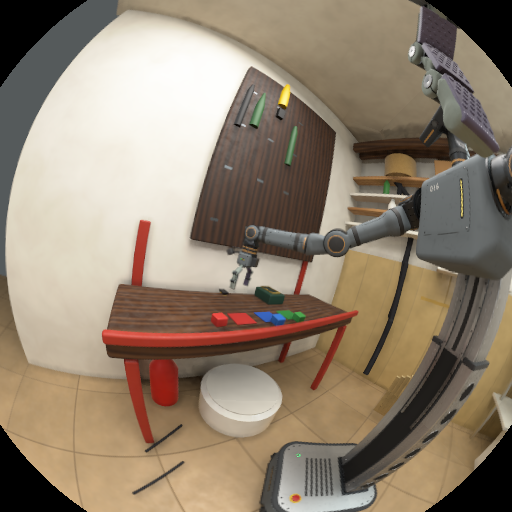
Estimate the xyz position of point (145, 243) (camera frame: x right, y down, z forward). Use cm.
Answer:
(-54.3, -6.1, 79.5)

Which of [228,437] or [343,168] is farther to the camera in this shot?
[343,168]

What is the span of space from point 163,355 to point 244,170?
975 millimetres

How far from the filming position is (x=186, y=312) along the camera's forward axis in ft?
2.32

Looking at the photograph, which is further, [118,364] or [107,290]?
[118,364]

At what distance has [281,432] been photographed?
0.76 m

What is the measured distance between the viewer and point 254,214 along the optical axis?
1080 mm

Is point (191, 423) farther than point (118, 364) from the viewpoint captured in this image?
No

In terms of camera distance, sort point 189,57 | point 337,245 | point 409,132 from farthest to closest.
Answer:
1. point 409,132
2. point 189,57
3. point 337,245

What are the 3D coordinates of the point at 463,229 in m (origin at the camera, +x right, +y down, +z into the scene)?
(0.386, -0.049, 0.182)

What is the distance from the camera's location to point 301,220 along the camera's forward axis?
51.57 inches

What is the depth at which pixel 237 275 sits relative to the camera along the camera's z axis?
68.8cm

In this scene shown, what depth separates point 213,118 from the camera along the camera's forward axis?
2.744ft

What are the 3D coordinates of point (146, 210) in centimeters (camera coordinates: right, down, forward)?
(-53.9, -22.4, 78.0)

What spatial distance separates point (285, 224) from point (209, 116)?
851 mm

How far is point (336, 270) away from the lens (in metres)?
1.82

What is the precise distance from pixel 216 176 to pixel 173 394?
126.4 centimetres

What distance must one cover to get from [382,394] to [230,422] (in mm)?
1457

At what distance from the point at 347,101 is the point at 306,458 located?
2475 millimetres

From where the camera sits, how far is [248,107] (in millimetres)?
882

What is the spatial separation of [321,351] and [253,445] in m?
1.48

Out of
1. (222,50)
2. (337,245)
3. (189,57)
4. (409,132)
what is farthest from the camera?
(409,132)

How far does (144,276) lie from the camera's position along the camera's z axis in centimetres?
83.7
